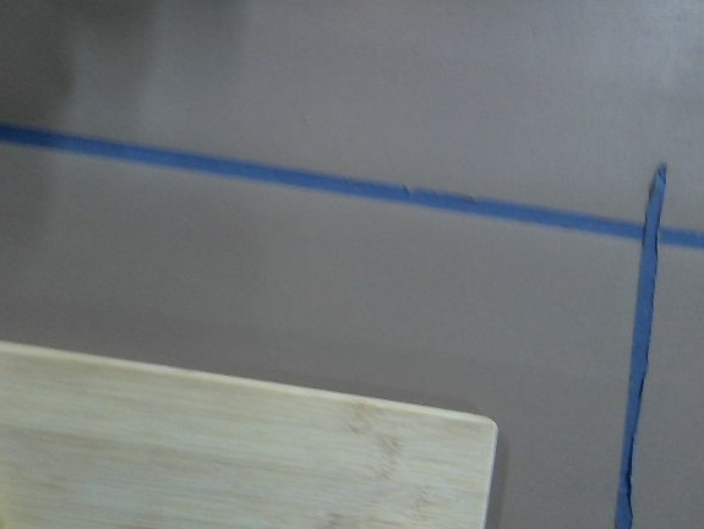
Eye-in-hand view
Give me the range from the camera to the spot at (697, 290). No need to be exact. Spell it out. thirty-one centimetres
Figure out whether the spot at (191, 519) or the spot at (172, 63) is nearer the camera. the spot at (191, 519)
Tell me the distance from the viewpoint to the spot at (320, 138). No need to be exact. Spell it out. thirty-one centimetres
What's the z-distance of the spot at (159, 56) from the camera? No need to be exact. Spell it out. thirty-one centimetres
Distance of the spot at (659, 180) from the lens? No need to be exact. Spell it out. thirty-two centimetres
